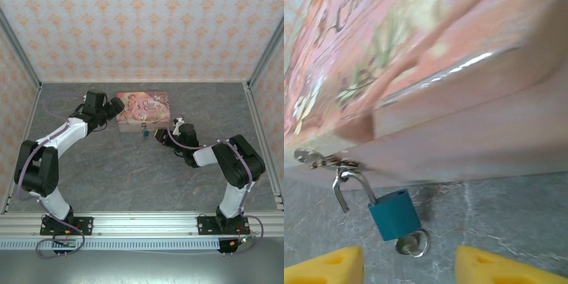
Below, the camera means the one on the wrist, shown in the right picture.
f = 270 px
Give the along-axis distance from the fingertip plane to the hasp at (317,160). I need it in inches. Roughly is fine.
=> Close to 2 inches.
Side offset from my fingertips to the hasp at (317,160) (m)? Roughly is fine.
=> Close to 0.05 metres to the left.
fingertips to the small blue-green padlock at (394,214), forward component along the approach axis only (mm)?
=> I'd say 51 millimetres.
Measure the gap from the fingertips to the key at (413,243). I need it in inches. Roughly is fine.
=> About 3 inches from the key at (413,243).
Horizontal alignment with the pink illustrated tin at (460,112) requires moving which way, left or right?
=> I'm going with right.
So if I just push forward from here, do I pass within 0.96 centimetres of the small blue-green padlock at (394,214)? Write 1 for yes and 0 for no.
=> 0
